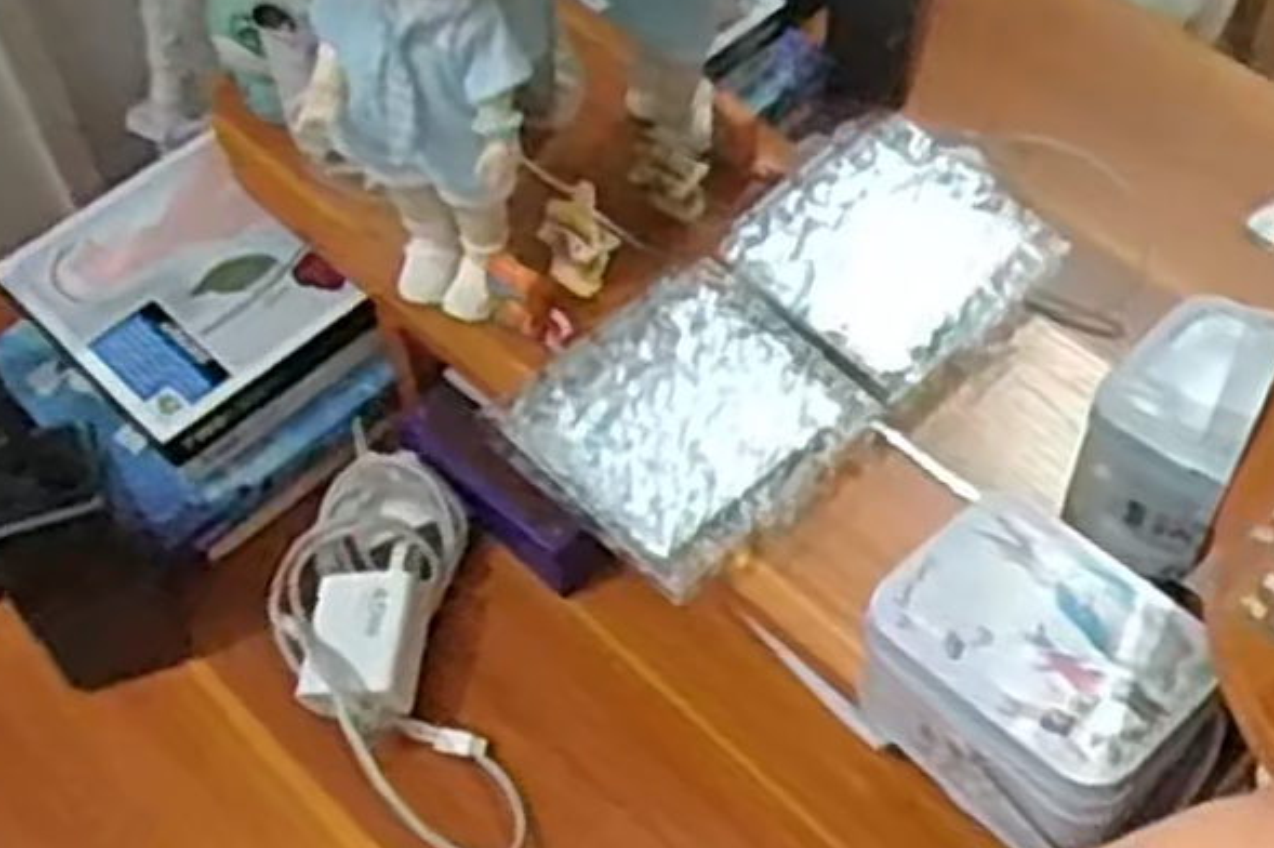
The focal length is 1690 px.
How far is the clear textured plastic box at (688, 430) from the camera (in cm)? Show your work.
Edges: (790, 323), (596, 537)
Physical size ≈ 11.3 cm
Size in the image = √((790 - 596)² + (537 - 323)²) = 289 px
Depth = focal length × physical size / size in the image = 1690 × 11.3 / 289 = 66.1 cm
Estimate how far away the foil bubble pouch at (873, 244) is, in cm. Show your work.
Edges: (801, 151), (997, 333)
Physical size ≈ 11.2 cm
Size in the image = √((997 - 801)² + (333 - 151)²) = 267 px
Depth = focal length × physical size / size in the image = 1690 × 11.2 / 267 = 70.9 cm
